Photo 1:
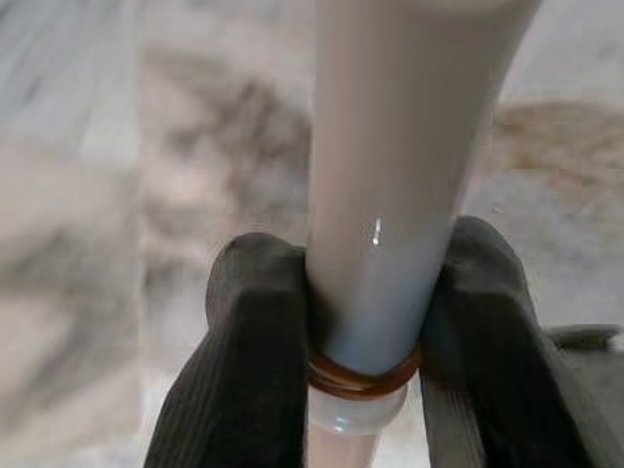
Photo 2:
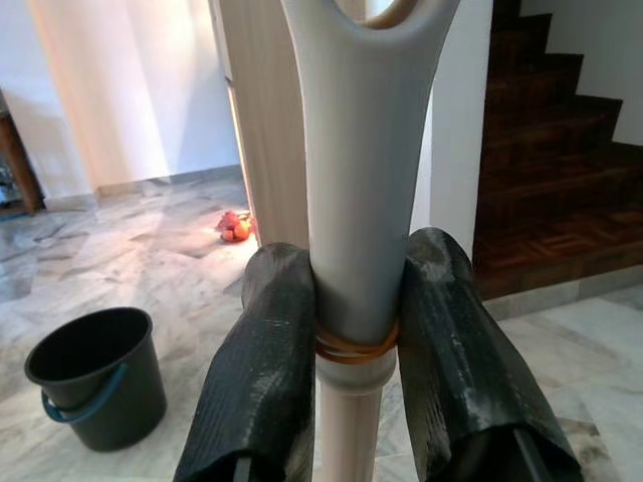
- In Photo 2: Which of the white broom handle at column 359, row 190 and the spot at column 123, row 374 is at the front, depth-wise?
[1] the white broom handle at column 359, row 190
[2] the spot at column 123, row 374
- [1]
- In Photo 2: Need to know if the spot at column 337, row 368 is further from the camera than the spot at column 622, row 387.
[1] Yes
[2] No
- [2]
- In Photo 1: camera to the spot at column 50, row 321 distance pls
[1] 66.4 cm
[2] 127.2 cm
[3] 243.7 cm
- [1]
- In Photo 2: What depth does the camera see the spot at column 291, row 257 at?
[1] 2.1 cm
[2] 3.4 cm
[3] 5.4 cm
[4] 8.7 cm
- [4]
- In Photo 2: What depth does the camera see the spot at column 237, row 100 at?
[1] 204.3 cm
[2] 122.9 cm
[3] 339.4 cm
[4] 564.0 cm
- [2]
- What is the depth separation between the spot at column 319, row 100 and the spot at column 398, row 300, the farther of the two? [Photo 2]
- 2.2 cm
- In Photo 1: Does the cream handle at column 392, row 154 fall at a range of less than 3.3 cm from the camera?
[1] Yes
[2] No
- [2]
